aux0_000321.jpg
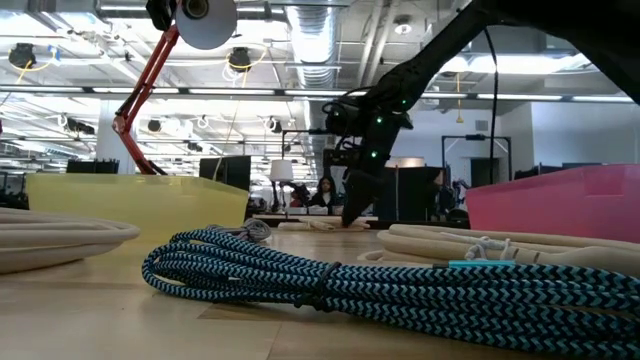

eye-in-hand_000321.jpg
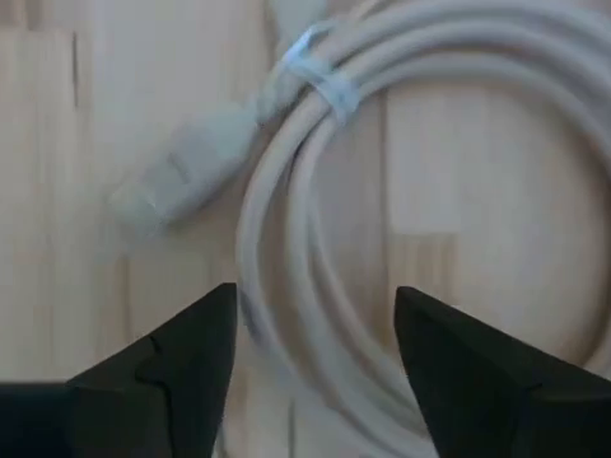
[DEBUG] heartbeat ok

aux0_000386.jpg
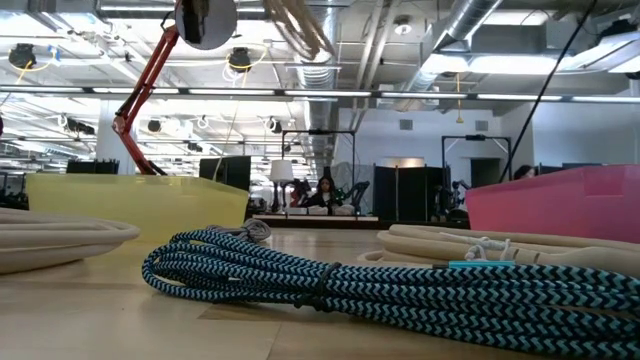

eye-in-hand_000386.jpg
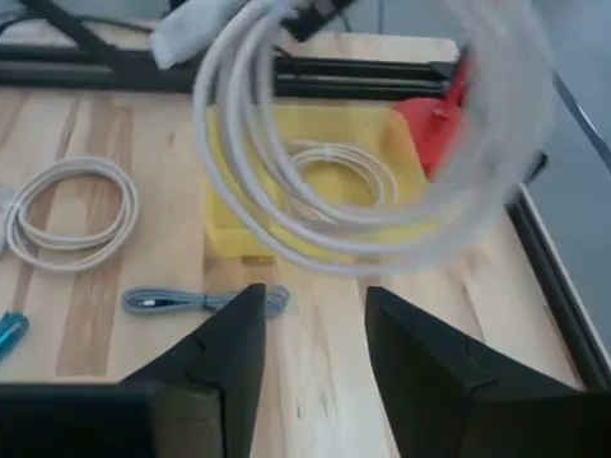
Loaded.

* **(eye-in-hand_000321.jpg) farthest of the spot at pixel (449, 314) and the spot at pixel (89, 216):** spot at pixel (89, 216)
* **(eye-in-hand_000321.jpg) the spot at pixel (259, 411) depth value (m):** 0.117
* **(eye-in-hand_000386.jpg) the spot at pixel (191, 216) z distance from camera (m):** 0.492
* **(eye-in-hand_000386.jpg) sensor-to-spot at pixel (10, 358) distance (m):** 0.372
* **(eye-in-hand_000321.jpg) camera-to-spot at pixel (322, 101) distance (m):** 0.114
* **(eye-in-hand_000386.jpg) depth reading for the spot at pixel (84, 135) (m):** 0.534
